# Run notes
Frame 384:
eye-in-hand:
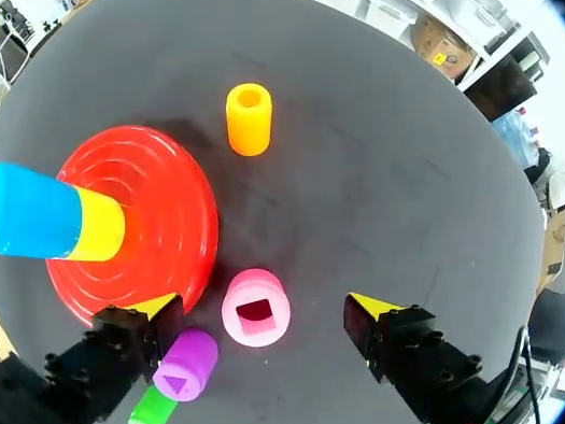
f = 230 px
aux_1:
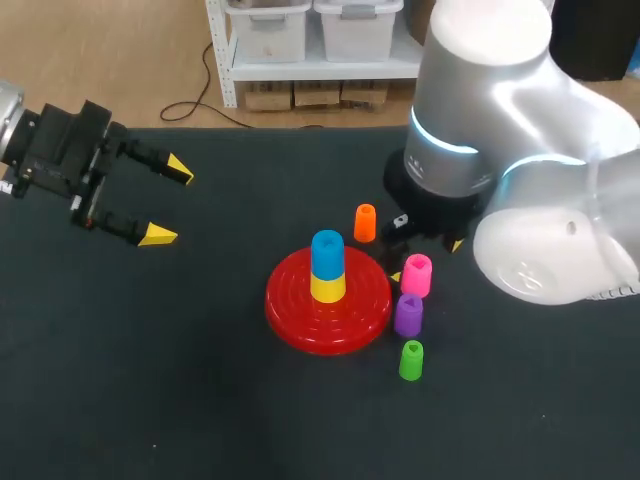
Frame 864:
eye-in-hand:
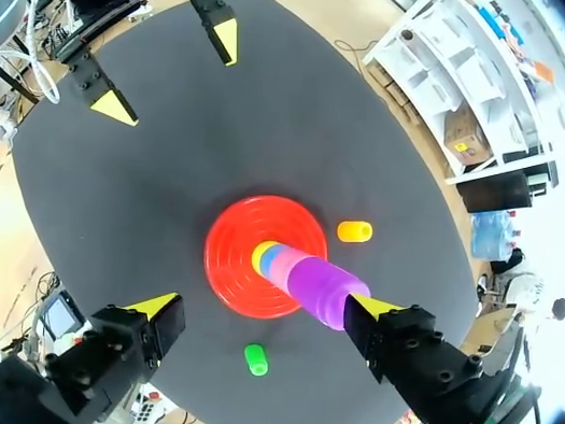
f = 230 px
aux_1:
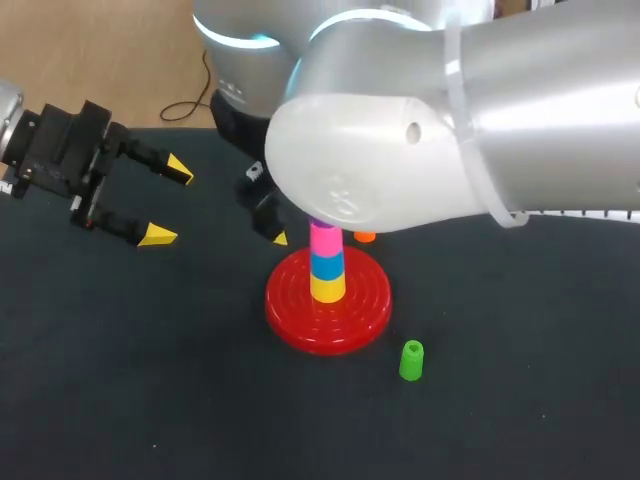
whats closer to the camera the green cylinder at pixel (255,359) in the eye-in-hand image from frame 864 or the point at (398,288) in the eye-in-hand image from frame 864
green cylinder at pixel (255,359) in the eye-in-hand image from frame 864
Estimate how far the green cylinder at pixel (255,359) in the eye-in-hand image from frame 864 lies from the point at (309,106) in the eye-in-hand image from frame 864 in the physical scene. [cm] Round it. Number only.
40
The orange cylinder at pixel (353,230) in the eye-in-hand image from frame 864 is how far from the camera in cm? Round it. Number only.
31
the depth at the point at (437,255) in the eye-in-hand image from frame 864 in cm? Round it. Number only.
41
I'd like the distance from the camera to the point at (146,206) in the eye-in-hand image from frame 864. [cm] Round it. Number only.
27
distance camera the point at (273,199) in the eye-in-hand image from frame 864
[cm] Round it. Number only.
30
